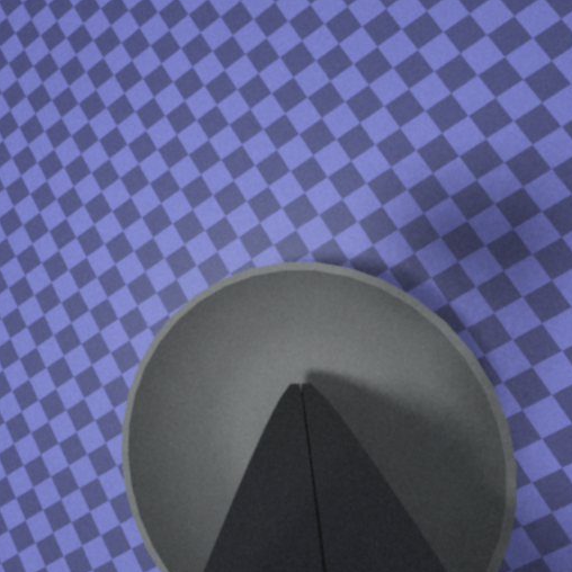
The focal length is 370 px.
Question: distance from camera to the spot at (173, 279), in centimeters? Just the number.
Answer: 18.6

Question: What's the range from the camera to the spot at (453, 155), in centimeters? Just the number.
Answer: 16.3

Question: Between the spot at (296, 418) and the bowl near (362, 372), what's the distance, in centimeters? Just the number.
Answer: 4.7

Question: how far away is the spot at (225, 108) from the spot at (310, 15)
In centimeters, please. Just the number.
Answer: 6.0

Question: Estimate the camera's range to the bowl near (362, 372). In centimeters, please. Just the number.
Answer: 16.3

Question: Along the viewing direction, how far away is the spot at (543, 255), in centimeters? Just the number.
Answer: 15.5

